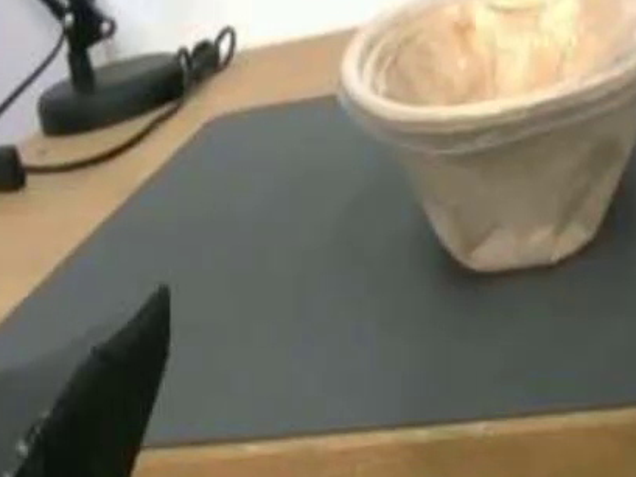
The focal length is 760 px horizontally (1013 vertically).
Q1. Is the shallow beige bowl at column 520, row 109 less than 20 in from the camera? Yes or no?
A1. yes

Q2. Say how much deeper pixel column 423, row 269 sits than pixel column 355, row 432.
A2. 3.1 in

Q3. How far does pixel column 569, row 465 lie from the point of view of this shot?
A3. 9.2 in

